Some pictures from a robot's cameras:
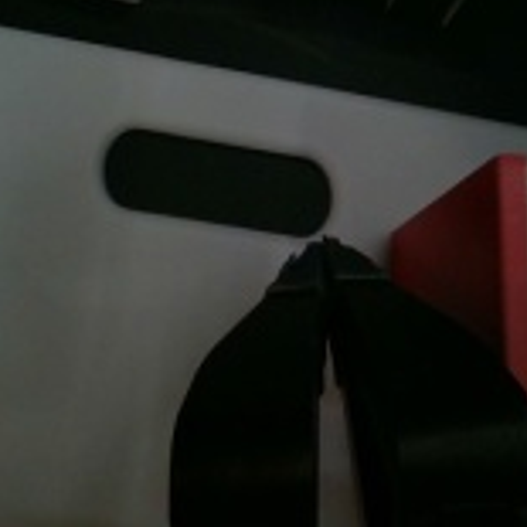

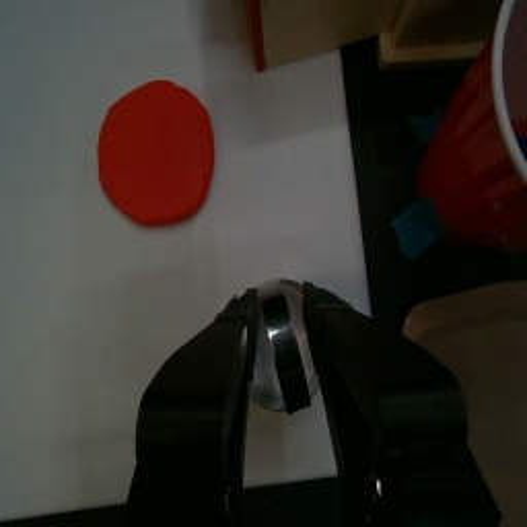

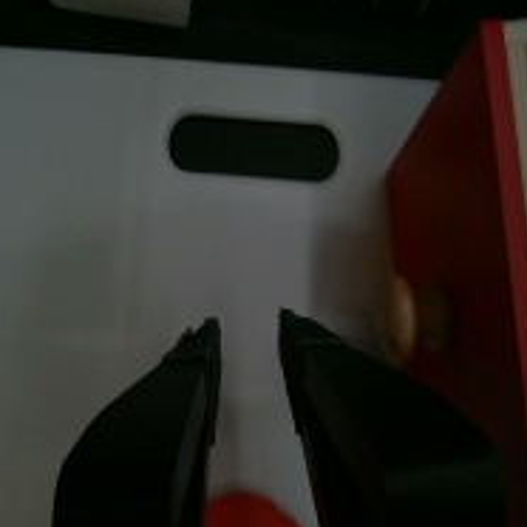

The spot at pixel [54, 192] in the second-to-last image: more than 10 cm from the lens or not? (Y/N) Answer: Y
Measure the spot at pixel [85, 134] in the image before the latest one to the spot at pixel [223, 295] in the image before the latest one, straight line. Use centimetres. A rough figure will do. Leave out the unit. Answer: 13
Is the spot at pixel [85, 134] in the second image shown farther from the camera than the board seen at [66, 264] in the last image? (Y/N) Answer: Y
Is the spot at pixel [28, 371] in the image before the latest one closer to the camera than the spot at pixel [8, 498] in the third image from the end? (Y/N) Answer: N
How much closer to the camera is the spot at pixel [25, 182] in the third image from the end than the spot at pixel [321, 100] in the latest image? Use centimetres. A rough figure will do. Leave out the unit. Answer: 3
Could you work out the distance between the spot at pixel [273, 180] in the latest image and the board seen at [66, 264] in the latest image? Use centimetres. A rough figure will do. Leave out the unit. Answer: 10
